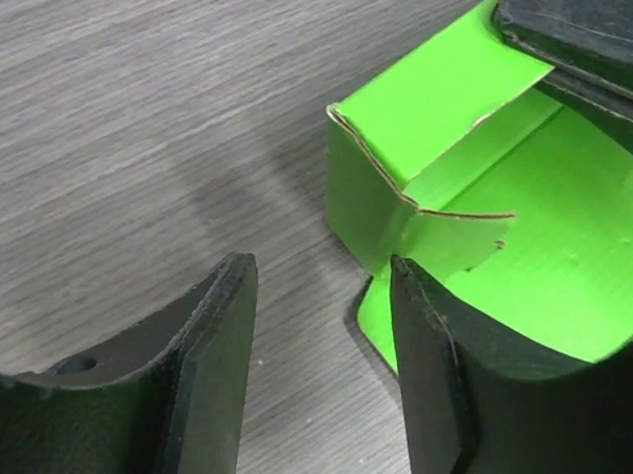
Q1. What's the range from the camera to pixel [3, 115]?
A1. ~16.7 centimetres

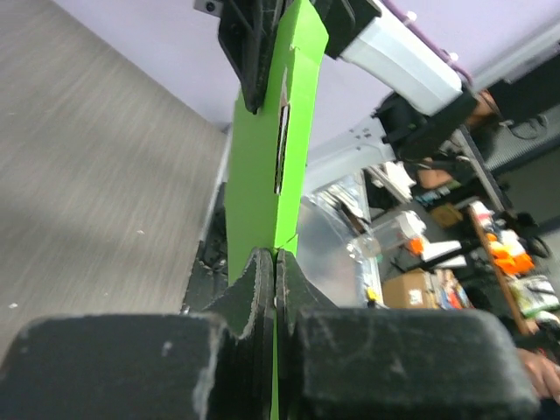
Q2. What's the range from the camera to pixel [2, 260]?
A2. ~37.7 centimetres

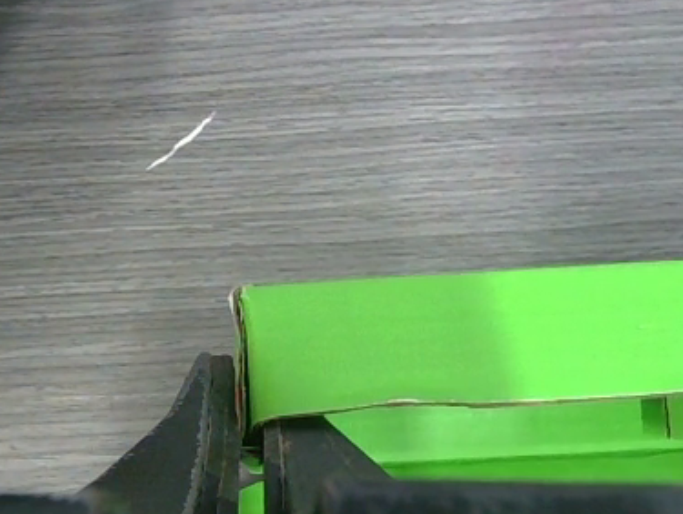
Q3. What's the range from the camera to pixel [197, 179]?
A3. ~20.6 centimetres

